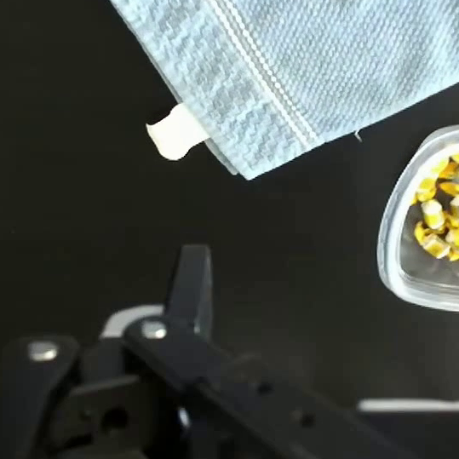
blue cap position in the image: no blue cap in this image
